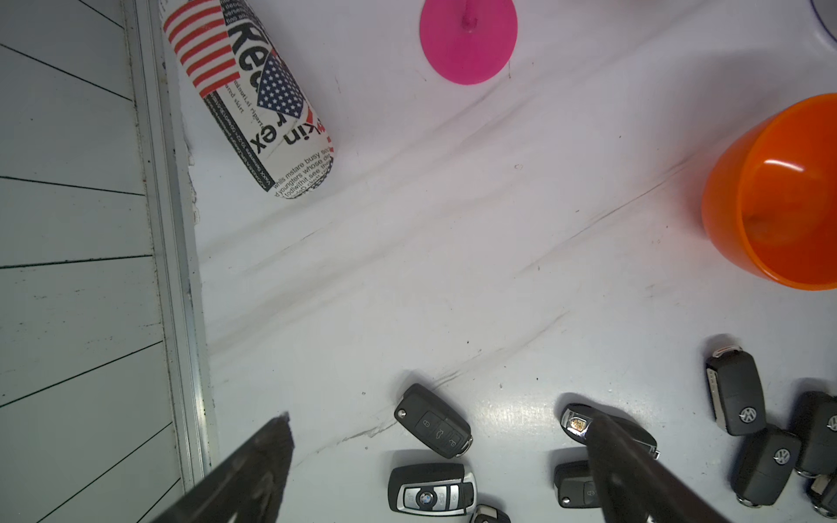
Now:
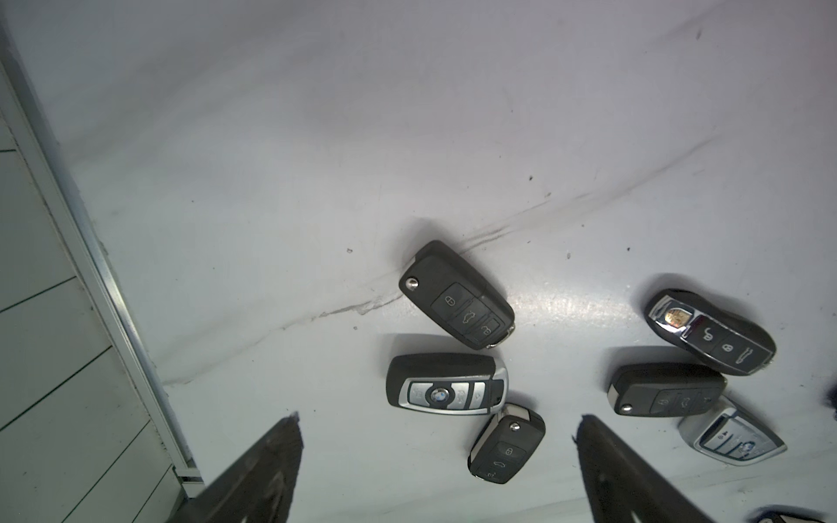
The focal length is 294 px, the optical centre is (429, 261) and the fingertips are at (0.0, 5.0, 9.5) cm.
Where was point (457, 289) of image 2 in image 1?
[430, 415]
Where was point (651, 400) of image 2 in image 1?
[581, 492]
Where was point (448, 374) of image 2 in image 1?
[431, 480]
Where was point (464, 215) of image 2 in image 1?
[432, 365]
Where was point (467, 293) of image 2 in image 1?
[436, 417]
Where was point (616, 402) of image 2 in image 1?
[558, 496]
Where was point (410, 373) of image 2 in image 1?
[404, 481]
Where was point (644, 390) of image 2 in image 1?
[573, 483]
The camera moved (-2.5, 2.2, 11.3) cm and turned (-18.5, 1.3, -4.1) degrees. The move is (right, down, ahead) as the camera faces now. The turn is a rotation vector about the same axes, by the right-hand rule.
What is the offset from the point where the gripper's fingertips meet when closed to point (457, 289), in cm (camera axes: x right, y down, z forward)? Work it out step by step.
Match in image 1: (430, 415)
Lens distortion: small
Without the rotation = (430, 415) rotated by (18.5, -1.3, 4.1) degrees = (417, 308)
Disparity in x = 417 - 457 = -40 px
Pixels from centre = 417 - 429 = -12 px
Depth = (focal length * move right - pixels from centre * move ahead) / disparity = (294 * (-2.5) - (-12) * 11.3) / (-40) = (-735 - (-135.6)) / (-40) = -599.4 / (-40) = 15.0 cm
Right of the camera = (x - centre x) * depth / focal length = (457 - 429) * 15.0 / 294 = 1.4 cm
Down from the camera = (y - centre y) * depth / focal length = (289 - 261) * 15.0 / 294 = 1.4 cm
From the fingertips = (right, down, depth) - fingertips = (1.4, 1.4, 15.0) - (0.0, 5.0, 9.5) = (1.4, -3.6, 5.5) cm
Would the fingertips close on that exact spot? no
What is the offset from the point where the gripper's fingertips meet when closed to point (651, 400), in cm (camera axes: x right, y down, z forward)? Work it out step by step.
Match in image 1: (581, 492)
Lens distortion: small
Without the rotation = (581, 492) rotated by (18.5, -1.3, 4.1) degrees = (537, 372)
Disparity in x = 537 - 651 = -114 px
Pixels from centre = 537 - 429 = 108 px
Depth = (focal length * move right - pixels from centre * move ahead) / disparity = (294 * (-2.5) - 108 * 11.3) / (-114) = (-735 - 1220.4) / (-114) = -1955.4 / (-114) = 17.2 cm
Right of the camera ~ 12.9 cm
Down from the camera ~ 7.6 cm
From the fingertips = (right, down, depth) - fingertips = (12.9, 7.6, 17.2) - (0.0, 5.0, 9.5) = (12.9, 2.6, 7.7) cm
Would the fingertips close on that exact spot? no
